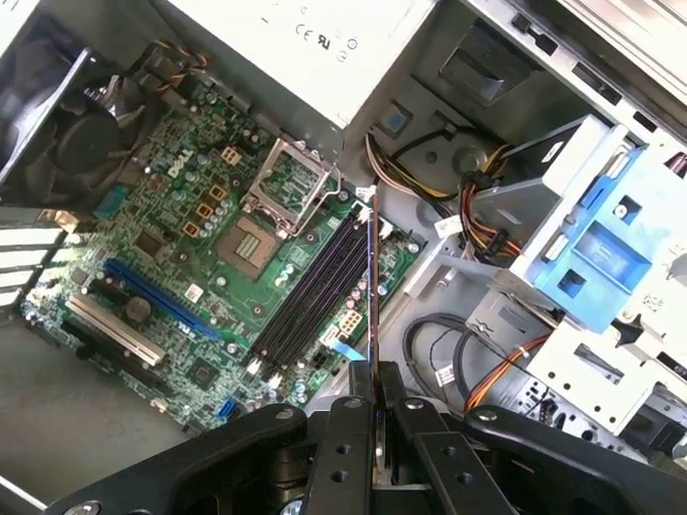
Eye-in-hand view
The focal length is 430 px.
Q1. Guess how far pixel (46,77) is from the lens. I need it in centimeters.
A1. 20.3 cm

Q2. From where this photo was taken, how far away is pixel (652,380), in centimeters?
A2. 21.4 cm

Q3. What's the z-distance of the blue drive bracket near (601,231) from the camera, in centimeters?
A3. 20.3 cm

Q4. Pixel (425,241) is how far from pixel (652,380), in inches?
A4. 7.4 in

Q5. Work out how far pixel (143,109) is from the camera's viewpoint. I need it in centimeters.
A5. 27.1 cm

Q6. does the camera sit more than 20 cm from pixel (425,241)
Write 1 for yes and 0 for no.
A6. 1

